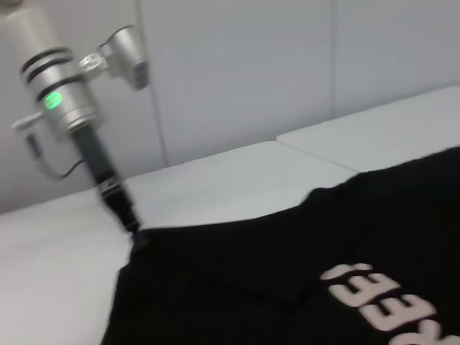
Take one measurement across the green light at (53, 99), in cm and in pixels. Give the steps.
Physical size ≈ 2.0 cm
Endpoints: (46, 106), (60, 94)
Size in pixels = √((60 - 46)² + (106 - 94)²) = 18 px
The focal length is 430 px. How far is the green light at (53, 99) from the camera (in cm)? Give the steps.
Depth = focal length × physical size / size in pixels = 430 × 2.0 / 18 = 47.8 cm
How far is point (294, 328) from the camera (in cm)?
35.9
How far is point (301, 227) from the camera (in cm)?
50.8
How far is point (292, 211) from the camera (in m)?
0.547
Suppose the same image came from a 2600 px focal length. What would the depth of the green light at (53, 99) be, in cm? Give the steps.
Depth = focal length × physical size / size in pixels = 2600 × 2.0 / 18 = 288.9 cm
